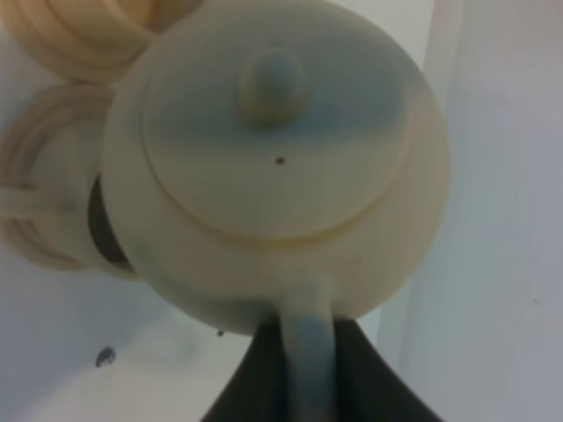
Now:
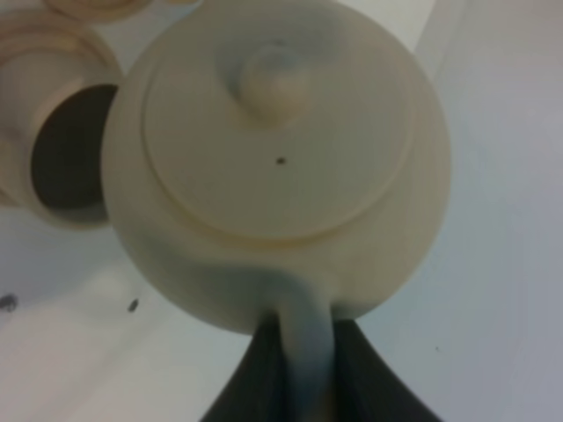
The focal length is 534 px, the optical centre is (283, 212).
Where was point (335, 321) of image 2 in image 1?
on the gripper
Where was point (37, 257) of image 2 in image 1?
[121, 307]
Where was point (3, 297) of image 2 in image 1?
[102, 350]
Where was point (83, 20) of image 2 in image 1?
[105, 83]
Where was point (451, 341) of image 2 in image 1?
[546, 293]
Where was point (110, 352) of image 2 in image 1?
[210, 379]
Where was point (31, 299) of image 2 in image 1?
[126, 347]
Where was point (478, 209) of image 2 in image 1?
[540, 153]
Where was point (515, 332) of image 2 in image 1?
out of view
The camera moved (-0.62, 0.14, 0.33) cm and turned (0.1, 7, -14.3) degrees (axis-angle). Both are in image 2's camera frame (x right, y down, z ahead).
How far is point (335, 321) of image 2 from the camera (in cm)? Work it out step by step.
Same point in image 1: it moves with the camera, so can't triangulate
Estimated depth ~ 11.5 cm
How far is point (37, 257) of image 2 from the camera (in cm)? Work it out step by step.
Same point in image 1: (121, 307)
Lens distortion: small
Without the rotation = (121, 307) rotated by (-0.1, -7, 14.3) degrees = (27, 259)
Parallax in x = 27 - 37 = -10 px
Pixels from centre = 27 - 283 = -256 px
Depth = (focal length * move right - pixels from centre * move ahead) / parallax = (534 * (-0.62) - (-256) * 0.33) / (-10) = (-331.08 - (-84.48)) / (-10) = -246.6 / (-10) = 24.7 cm
